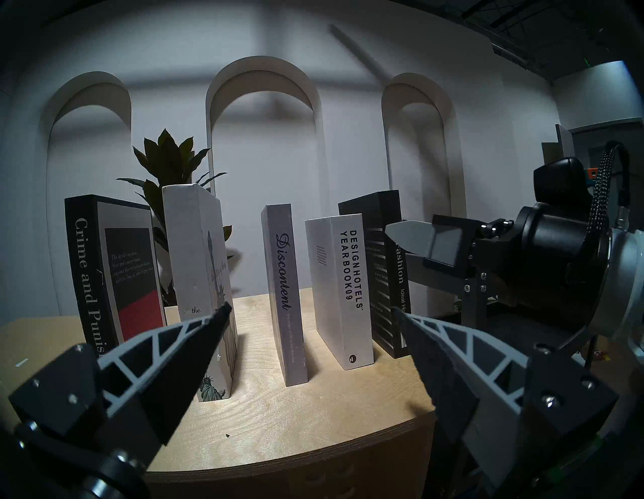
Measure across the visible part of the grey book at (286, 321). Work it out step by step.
True size ~ 23.9 cm
Opposite edges: (275, 204), (293, 385)
Size in pixels = sqrt((293 - 275)**2 + (385 - 204)**2) = 182 px
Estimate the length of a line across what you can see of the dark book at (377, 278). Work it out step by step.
True size ~ 25.2 cm
Opposite edges: (368, 194), (385, 350)
Size in pixels = sqrt((385 - 368)**2 + (350 - 194)**2) = 157 px
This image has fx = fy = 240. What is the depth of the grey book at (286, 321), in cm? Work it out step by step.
Depth = focal length * true size / size in pixels = 240 * 23.9 / 182 = 31.5 cm
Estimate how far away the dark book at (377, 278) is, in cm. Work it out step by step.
Depth = focal length * true size / size in pixels = 240 * 25.2 / 157 = 38.5 cm
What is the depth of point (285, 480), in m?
0.210
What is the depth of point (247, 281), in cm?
180.9
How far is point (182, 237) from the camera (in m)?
0.269
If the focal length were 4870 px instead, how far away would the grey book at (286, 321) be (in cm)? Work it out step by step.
Depth = focal length * true size / size in pixels = 4870 * 23.9 / 182 = 639.5 cm
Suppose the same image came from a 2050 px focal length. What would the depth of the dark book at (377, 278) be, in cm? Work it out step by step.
Depth = focal length * true size / size in pixels = 2050 * 25.2 / 157 = 329.0 cm
